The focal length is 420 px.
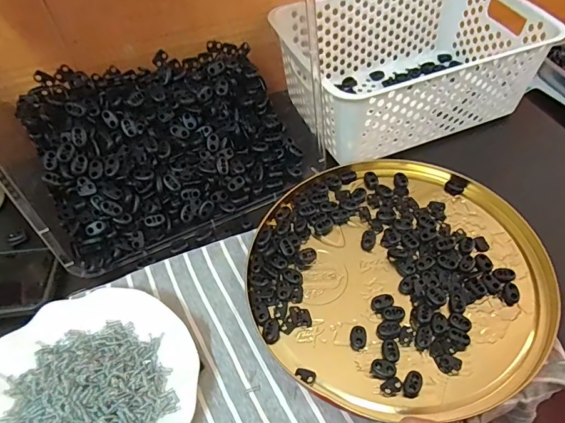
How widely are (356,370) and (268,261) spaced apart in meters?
0.142

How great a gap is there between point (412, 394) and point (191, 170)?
12.49 inches

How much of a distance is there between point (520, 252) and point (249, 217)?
0.291 metres

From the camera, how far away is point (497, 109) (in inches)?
21.82

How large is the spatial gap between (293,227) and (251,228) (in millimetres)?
47

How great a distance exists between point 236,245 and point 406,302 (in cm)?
18.6

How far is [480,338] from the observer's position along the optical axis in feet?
1.200

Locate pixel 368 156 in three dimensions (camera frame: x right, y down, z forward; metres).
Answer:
(0.104, -0.064, 0.513)

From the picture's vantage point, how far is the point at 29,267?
1.847ft

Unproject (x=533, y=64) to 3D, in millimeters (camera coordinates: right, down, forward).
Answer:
(305, -176, 517)

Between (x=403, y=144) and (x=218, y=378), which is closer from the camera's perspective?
(x=218, y=378)

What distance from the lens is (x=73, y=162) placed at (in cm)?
45.0

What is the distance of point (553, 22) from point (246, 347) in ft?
1.692

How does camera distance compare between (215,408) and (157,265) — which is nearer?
(215,408)

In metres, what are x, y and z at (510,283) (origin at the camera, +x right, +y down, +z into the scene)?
(0.225, 0.072, 0.395)

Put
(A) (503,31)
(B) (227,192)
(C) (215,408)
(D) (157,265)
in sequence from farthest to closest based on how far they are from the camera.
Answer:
(A) (503,31) > (B) (227,192) > (D) (157,265) > (C) (215,408)

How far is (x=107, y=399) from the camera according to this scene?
1.103ft

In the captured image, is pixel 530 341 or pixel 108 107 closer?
pixel 530 341

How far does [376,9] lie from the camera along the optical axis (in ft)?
2.010

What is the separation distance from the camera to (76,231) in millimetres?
440

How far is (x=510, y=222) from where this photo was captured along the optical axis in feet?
1.463

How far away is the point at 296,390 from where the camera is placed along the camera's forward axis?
34.9 cm

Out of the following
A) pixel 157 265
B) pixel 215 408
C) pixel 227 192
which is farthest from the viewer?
pixel 227 192
